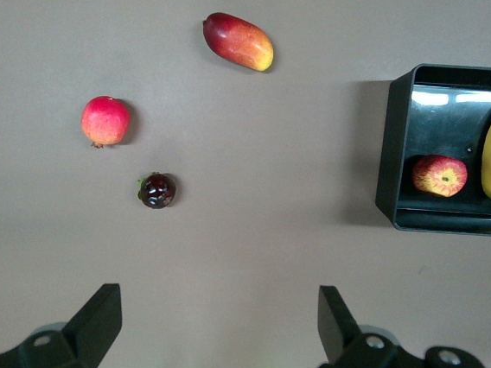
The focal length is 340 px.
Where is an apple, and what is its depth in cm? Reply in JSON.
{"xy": [438, 174], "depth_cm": 52.2}
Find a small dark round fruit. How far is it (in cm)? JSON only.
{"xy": [156, 191], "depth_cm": 55.7}
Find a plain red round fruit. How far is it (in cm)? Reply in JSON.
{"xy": [105, 122], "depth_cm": 52.8}
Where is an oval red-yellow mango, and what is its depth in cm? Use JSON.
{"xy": [239, 41], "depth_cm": 50.8}
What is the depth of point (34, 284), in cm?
65.1
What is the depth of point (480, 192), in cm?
59.1
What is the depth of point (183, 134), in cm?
59.0
